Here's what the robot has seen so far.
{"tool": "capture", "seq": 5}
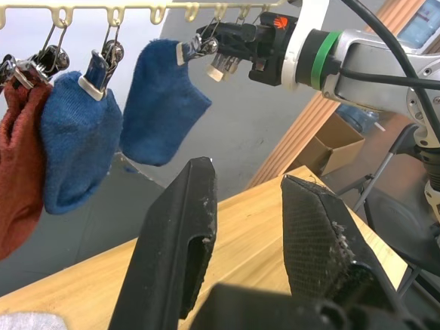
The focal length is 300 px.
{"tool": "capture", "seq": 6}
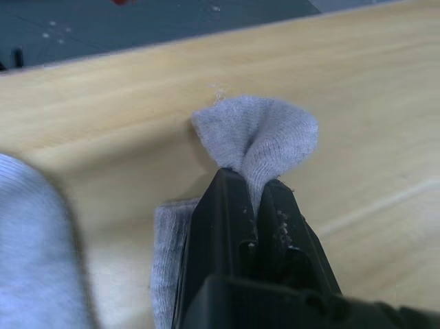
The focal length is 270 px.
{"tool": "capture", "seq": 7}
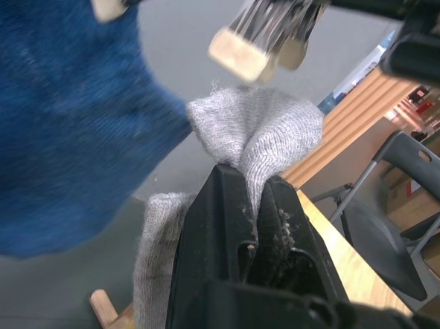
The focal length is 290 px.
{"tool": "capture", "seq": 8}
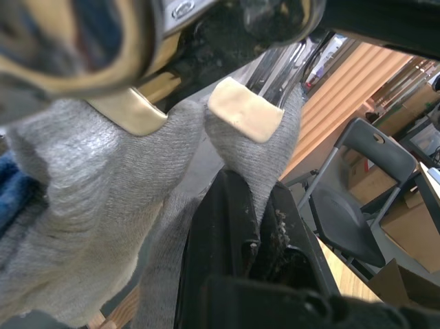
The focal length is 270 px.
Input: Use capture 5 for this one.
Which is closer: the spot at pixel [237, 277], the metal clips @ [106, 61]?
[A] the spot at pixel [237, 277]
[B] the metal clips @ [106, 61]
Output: [B]
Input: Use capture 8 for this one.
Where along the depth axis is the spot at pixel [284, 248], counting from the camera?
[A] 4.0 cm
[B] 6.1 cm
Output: [B]
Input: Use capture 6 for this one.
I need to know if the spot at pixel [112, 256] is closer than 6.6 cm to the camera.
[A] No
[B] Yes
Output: [A]
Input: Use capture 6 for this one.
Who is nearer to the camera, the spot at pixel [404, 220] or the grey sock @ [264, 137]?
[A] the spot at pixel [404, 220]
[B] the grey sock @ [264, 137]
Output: [B]
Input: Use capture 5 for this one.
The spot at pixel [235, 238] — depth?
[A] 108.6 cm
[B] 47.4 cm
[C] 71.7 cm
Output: [B]
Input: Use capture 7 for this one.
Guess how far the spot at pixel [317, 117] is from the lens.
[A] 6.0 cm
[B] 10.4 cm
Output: [B]
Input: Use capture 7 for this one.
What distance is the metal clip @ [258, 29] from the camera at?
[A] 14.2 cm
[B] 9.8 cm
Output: [B]
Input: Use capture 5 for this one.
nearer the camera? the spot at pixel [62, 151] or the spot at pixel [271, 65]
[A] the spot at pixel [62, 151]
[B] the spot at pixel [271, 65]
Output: [A]
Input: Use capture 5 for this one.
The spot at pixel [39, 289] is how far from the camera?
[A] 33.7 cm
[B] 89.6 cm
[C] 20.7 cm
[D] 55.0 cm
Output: [A]
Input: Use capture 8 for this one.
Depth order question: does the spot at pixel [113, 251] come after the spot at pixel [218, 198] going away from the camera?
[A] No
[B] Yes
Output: [B]
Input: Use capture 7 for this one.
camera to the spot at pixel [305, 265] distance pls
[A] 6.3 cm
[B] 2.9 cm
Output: [A]
